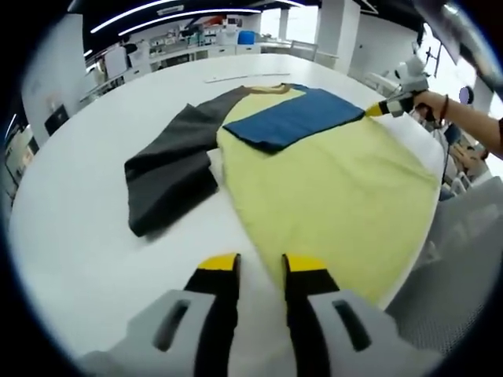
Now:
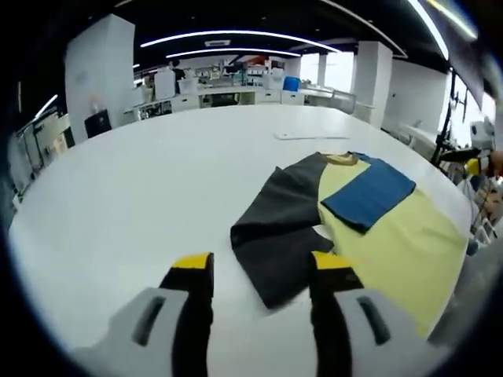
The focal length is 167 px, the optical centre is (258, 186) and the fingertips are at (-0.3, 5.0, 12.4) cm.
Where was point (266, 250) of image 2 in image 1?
[151, 178]
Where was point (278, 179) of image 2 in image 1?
[186, 115]
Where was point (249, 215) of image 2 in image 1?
[145, 150]
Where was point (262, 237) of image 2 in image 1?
[153, 168]
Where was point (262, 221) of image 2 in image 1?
[155, 152]
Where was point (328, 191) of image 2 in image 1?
[238, 116]
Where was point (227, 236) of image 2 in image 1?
[124, 173]
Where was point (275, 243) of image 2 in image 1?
[162, 169]
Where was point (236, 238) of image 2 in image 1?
[130, 173]
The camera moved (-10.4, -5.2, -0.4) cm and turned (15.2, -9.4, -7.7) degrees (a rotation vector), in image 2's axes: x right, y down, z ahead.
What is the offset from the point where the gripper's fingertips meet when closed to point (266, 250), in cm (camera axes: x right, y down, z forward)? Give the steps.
In image 1: (151, 178)
Lens distortion: too large to triangulate
Estimated depth ≈ 18.1 cm
Right of the camera ≈ 0.8 cm
Down from the camera ≈ 7.4 cm
Offset = (right, down, depth) − fingertips = (0.8, 7.4, 18.1) − (-0.3, 5.0, 12.4) = (1.1, 2.4, 5.7) cm
Between the fingers? no
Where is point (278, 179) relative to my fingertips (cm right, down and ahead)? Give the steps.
In image 1: (186, 115)
Lens distortion: too large to triangulate
Estimated depth ≈ 29.7 cm
Right of the camera = (x − centre x) × depth ÷ focal length = (278 − 258) × 29.7 ÷ 167 = 3.6 cm
Down from the camera = (y − centre y) × depth ÷ focal length = (179 − 186) × 29.7 ÷ 167 = -1.2 cm
Offset = (right, down, depth) − fingertips = (3.6, -1.2, 29.7) − (-0.3, 5.0, 12.4) = (3.9, -6.2, 17.3) cm
Between the fingers? no
